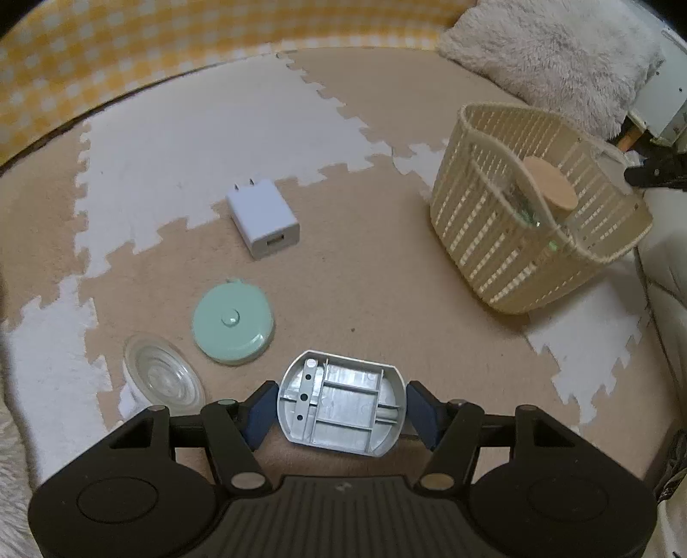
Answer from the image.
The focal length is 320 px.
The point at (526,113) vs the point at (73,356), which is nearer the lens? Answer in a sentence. The nearer one is the point at (73,356).
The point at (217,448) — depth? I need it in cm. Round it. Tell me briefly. 7cm from the camera.
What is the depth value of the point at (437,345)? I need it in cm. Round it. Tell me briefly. 20cm.
